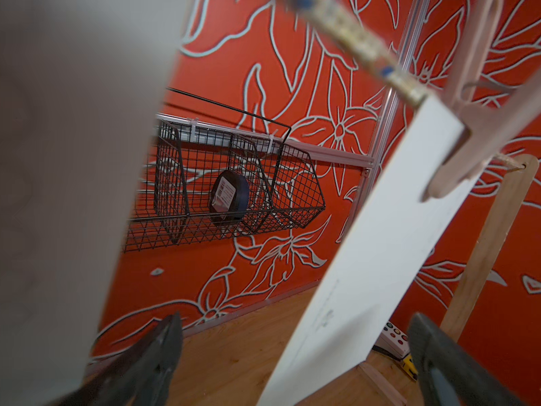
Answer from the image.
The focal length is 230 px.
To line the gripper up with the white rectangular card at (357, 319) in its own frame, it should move 3.3 cm right and 2.5 cm down.
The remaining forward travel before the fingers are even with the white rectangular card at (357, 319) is 2.1 cm.
